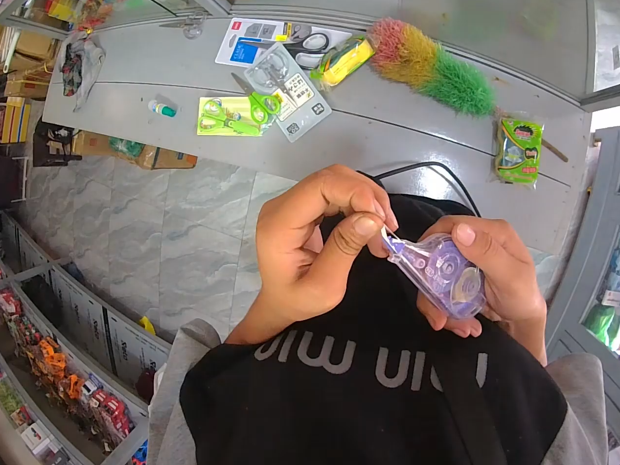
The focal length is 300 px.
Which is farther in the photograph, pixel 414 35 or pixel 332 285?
pixel 414 35

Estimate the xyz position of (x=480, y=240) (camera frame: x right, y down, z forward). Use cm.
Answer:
(9.6, 0.6, 15.2)

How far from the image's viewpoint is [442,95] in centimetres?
40.2

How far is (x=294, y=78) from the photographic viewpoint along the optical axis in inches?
18.67

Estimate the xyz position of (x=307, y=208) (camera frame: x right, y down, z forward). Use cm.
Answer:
(-0.1, -1.2, 14.5)

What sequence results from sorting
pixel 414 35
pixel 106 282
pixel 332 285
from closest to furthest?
1. pixel 332 285
2. pixel 414 35
3. pixel 106 282

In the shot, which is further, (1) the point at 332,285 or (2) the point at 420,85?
(2) the point at 420,85

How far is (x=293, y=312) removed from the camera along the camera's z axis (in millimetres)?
175

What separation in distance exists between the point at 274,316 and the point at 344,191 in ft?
0.327

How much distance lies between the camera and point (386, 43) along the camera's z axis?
37.5 cm

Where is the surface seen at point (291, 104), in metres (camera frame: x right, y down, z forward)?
(-0.036, -0.219, 0.487)

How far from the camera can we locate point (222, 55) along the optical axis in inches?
19.90

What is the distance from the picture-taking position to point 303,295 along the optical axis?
0.524 feet

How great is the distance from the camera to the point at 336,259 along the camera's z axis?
0.498 feet

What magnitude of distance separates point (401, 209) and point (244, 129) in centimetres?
32.0

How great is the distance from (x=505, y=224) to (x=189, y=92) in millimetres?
604

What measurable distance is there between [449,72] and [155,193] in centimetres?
163.4

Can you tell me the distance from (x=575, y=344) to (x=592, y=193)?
0.704m

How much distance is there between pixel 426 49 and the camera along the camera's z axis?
0.371 metres

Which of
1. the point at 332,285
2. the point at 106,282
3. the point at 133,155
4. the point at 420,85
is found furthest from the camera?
the point at 106,282

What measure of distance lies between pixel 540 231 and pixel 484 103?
0.260 meters

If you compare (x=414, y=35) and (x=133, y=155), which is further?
(x=133, y=155)

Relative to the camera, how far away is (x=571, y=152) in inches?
15.18
